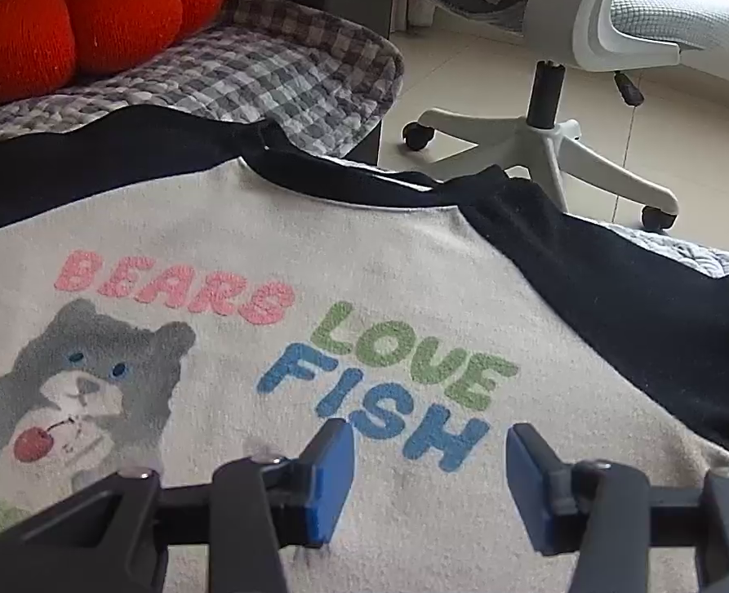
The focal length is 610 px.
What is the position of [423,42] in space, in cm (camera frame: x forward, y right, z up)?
(191.2, 18.5, 85.5)

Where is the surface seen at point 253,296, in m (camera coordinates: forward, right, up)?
(0.256, -0.047, 0.000)

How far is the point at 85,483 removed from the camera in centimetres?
18.1

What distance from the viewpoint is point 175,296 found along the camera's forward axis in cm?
25.4

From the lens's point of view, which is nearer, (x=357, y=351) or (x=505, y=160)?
(x=357, y=351)

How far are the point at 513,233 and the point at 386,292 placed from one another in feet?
0.258

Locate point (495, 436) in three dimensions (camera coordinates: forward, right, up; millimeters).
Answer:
(203, 45, -49)

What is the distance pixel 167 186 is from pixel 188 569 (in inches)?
8.34

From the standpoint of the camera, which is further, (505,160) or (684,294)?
(505,160)

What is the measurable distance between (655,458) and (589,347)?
6.0 cm

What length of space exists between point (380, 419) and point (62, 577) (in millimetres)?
154

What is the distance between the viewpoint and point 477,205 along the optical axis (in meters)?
0.311

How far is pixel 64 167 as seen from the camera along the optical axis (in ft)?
1.044

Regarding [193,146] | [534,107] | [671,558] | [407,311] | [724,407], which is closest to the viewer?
[671,558]

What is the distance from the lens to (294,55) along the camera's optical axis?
0.606 metres

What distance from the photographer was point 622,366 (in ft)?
0.738

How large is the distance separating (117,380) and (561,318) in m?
0.182

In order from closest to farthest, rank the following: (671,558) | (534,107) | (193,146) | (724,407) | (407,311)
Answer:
(671,558)
(724,407)
(407,311)
(193,146)
(534,107)

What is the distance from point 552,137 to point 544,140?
2.2cm

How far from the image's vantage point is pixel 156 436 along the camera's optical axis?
19.9cm

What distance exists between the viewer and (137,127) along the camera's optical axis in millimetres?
353

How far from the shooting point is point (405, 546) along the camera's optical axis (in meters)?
0.171

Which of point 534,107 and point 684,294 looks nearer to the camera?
point 684,294
